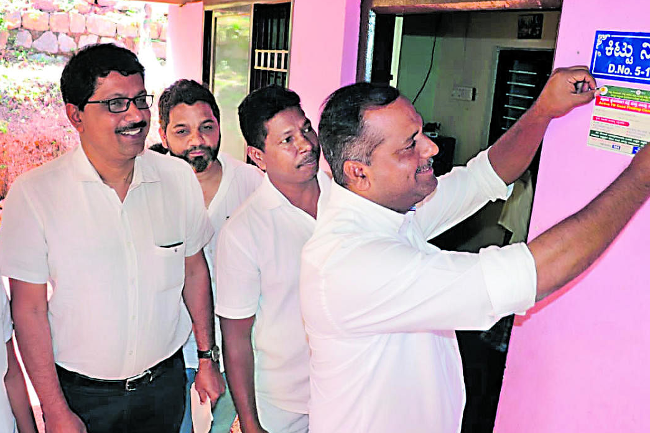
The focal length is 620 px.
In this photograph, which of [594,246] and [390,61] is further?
[390,61]

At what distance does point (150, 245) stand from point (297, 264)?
0.47m

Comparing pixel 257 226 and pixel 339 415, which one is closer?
pixel 339 415

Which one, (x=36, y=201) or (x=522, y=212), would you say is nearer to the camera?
(x=36, y=201)

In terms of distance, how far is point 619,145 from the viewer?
5.39 ft

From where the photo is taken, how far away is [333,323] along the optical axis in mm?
1384

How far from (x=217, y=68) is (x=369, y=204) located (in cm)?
396

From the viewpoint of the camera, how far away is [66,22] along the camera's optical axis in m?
7.85

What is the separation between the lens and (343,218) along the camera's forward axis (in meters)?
1.45

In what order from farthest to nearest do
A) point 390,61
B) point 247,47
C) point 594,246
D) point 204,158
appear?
point 247,47
point 390,61
point 204,158
point 594,246

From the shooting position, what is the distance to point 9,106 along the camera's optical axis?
7.74 m

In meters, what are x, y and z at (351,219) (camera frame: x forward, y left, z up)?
(1.44, -0.06, -0.01)

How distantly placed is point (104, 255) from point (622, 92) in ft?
5.01

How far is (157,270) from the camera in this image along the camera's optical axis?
196 cm

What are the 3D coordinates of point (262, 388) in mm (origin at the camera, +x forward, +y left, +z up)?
(1957, 194, -539)

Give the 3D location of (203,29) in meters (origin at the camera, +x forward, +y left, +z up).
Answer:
(5.27, 1.02, 1.58)

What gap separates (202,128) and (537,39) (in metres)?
2.58

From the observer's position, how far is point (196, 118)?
2563 mm

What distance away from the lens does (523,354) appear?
207 cm

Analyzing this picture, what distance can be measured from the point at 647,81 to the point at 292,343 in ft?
4.01

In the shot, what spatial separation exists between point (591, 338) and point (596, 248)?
0.76 m

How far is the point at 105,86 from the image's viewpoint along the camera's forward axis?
1.85m

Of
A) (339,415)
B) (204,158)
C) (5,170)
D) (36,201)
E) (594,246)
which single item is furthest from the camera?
(5,170)
